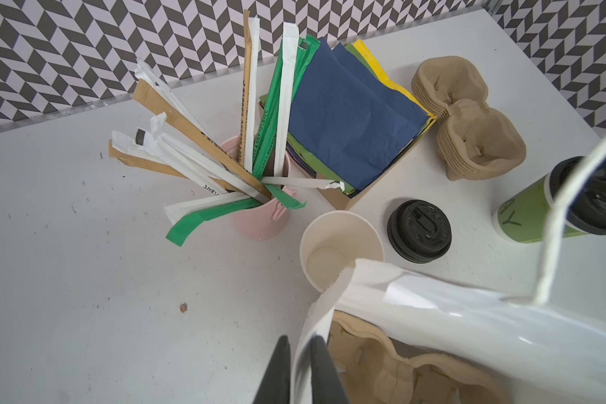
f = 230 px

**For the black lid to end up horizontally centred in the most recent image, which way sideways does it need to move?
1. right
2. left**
2.

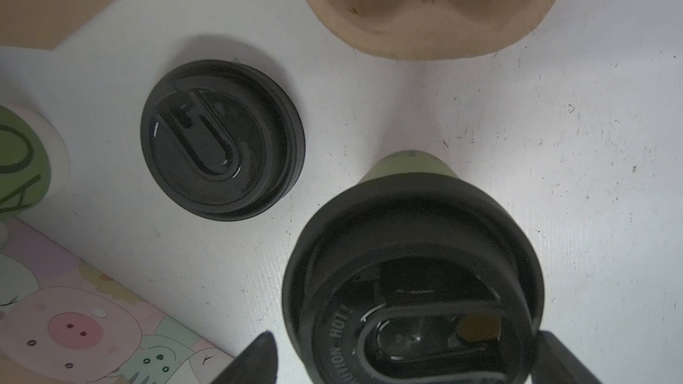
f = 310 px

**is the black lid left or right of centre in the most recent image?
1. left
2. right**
1.

